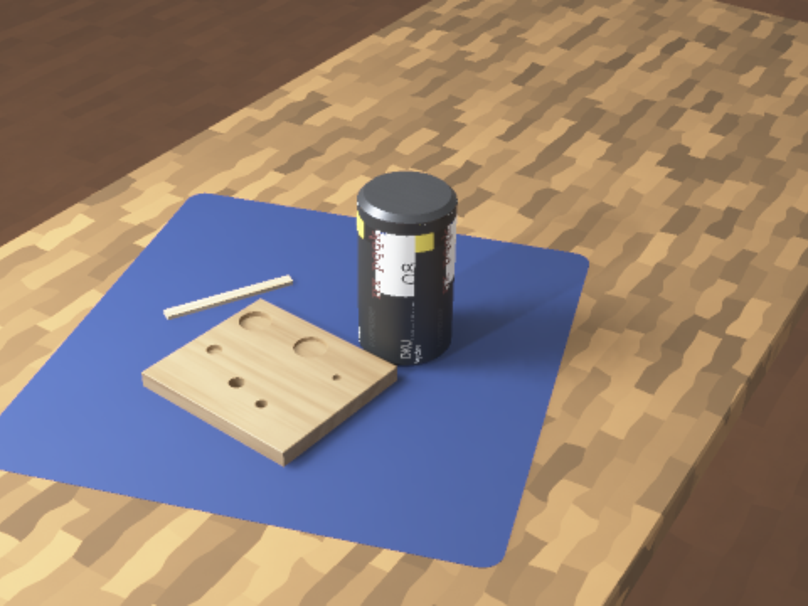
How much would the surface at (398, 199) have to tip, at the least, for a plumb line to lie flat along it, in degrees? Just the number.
90
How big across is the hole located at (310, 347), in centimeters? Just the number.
2.4
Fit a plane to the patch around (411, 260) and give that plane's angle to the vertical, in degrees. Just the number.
0
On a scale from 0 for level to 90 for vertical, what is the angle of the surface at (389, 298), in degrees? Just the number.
90
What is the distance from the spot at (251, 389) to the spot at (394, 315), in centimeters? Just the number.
10.6
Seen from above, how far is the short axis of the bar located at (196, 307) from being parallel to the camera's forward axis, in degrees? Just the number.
29
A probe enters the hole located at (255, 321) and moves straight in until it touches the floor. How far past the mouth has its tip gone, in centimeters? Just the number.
0.4
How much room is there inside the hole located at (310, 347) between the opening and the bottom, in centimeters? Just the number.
0.3
